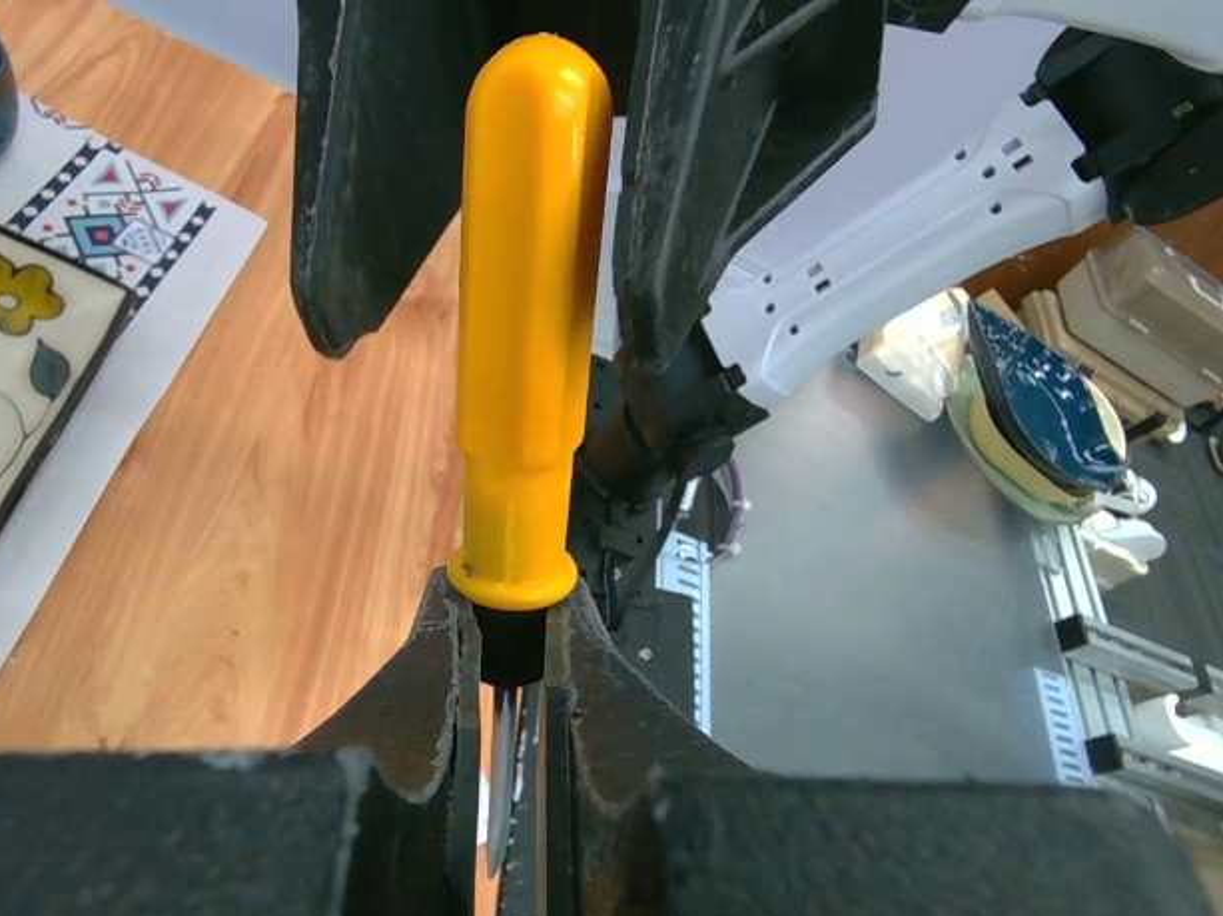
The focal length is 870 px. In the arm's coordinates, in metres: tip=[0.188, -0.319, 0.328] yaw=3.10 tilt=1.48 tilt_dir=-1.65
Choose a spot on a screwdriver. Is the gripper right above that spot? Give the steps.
Screwdriver: at (539, 104)
Where the gripper would land: (241, 873)
Offset right in the picture: about -0.028 m (measured parallel to the ground, though from here the point appears right of the landing spot)
Offset up in the picture: about 0.018 m
Picture right, in the arm's axes = (cos(yaw), sin(yaw)) = (cos(3.10), sin(3.10)) = (-0.999, 0.042)
Picture up, in the arm's axes = (-sin(yaw), cos(yaw)) = (-0.042, -0.999)
Move = offset right * picture right + offset up * picture up = -0.028 * (-0.999, 0.042) + 0.018 * (-0.042, -0.999) = (0.027, -0.019) m
Goal = tip + move = (0.188, -0.319) + (0.027, -0.019) = (0.215, -0.338) m
Distance to move = sqrt(0.027^2 + (-0.019)^2) = 0.033 m
Lined up (within 0.02 m)? 0.033 >= 0.02, so no
